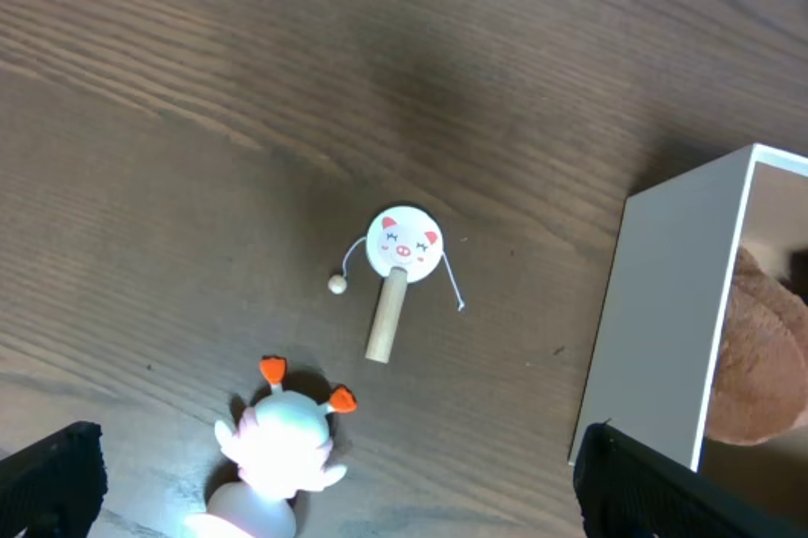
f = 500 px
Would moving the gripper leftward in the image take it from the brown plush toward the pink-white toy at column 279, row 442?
yes

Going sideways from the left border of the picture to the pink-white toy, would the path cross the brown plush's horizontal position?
no

